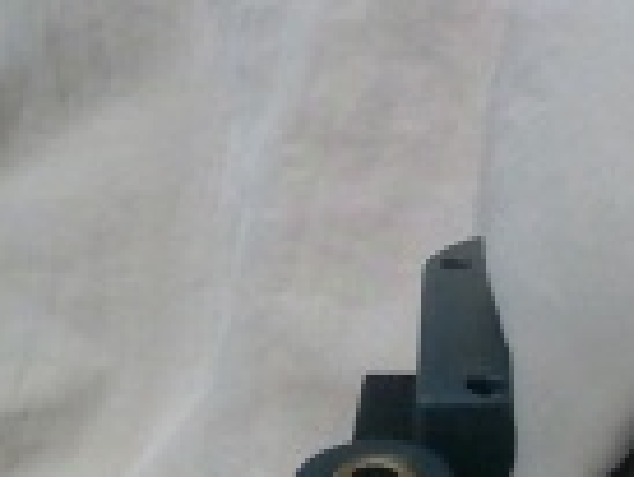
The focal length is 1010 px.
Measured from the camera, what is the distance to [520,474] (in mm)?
78

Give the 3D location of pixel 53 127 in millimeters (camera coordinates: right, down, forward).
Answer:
(-46, -19, 187)

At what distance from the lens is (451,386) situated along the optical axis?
81 mm

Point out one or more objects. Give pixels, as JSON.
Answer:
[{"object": "cloth", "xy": [238, 187]}]

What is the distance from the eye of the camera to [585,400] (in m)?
0.077

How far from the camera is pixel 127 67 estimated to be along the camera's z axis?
0.598 ft

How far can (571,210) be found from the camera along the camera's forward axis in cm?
8.4

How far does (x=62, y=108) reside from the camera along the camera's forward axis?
186 mm

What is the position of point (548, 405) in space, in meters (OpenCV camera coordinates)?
(0.019, 0.013, 0.079)

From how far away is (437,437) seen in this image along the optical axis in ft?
0.260

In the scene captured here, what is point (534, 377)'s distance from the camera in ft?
0.264
